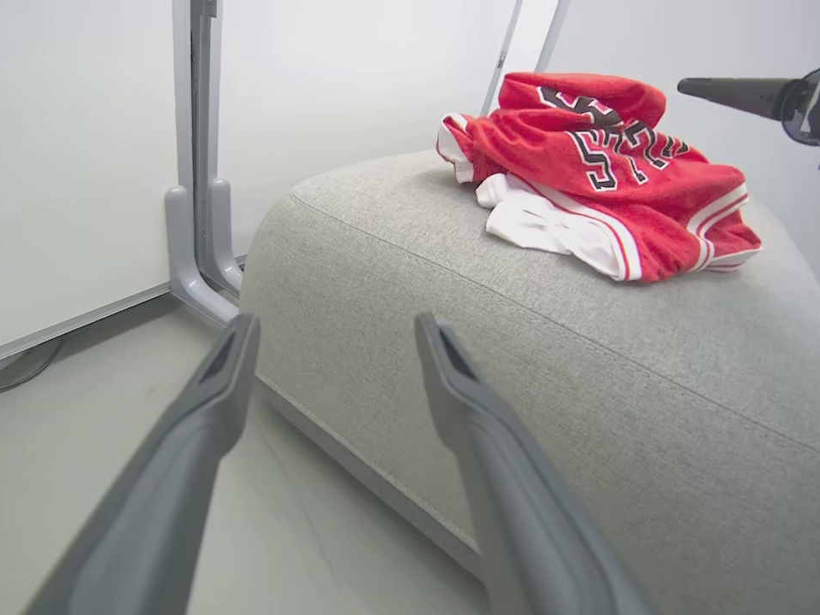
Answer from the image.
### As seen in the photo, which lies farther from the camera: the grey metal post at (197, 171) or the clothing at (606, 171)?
the grey metal post

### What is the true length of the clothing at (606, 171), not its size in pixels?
approximately 27.5 cm

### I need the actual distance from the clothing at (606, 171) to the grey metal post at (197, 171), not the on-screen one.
approximately 55.5 cm

